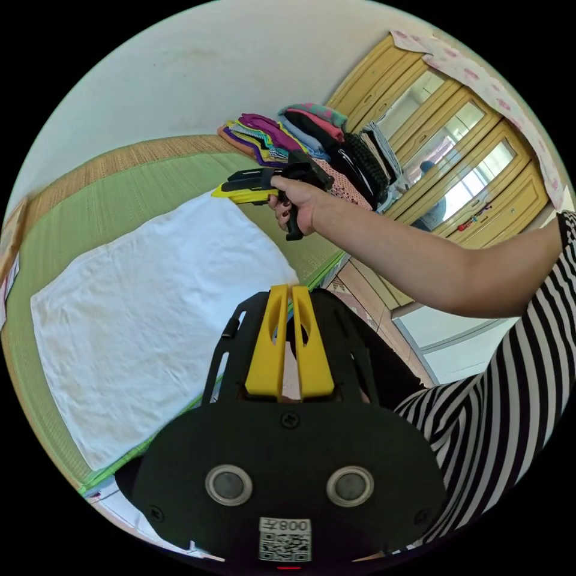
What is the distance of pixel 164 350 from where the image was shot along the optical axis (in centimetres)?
25.9

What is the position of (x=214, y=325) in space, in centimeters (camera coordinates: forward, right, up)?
(33.0, -16.0, -6.8)

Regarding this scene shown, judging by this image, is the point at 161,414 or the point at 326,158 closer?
the point at 161,414

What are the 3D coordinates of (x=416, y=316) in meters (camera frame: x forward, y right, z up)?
(1.749, 1.589, -0.290)

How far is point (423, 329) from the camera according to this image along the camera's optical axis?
175.3 cm

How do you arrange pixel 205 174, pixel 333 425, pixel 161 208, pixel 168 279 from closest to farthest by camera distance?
1. pixel 333 425
2. pixel 168 279
3. pixel 161 208
4. pixel 205 174

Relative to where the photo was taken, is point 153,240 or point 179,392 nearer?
point 179,392

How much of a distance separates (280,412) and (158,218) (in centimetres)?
56.1

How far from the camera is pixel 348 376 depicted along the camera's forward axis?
6.5cm

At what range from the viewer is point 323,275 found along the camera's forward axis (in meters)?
0.582

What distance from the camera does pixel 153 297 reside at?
29.2cm

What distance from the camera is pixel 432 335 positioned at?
1.682 meters

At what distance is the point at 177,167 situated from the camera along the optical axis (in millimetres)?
509

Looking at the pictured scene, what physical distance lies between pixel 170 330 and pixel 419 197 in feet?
6.589

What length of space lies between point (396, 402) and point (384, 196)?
1.401 metres

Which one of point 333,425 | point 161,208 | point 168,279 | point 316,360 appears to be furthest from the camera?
point 161,208

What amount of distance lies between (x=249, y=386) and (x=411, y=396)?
1.462 feet

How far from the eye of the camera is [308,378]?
0.065 metres

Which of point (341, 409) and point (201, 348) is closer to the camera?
point (341, 409)

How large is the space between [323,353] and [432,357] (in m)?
2.809

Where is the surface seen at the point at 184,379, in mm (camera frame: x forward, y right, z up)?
(253, -199, -161)

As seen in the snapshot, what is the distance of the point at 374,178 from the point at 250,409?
1.370m

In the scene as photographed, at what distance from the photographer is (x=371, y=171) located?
919mm
